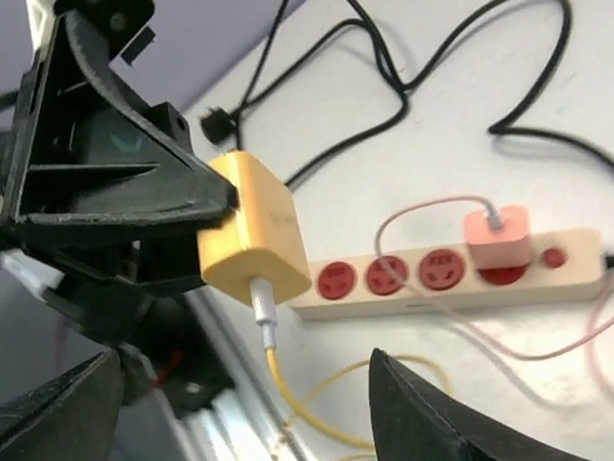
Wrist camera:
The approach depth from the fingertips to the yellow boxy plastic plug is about 4.3cm.
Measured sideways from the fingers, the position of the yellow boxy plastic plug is 0.4cm to the right.
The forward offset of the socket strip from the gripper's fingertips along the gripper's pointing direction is 18.1cm.
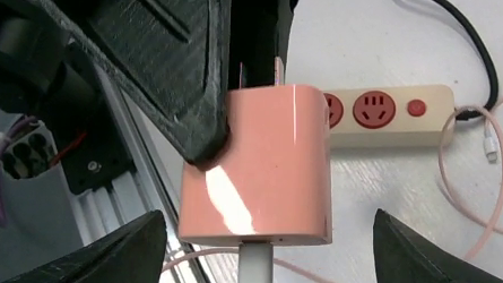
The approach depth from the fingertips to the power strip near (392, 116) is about 19.6cm.
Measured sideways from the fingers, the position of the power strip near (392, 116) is 9.8cm to the right.
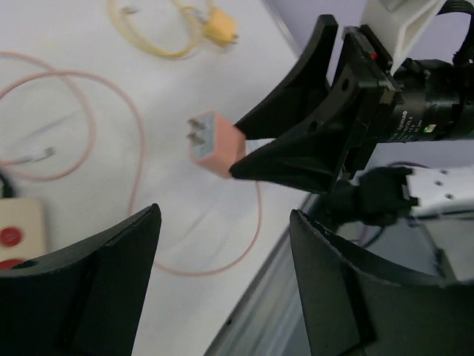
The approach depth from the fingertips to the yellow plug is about 38.7cm.
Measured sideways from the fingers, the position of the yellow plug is 2.5cm to the left.
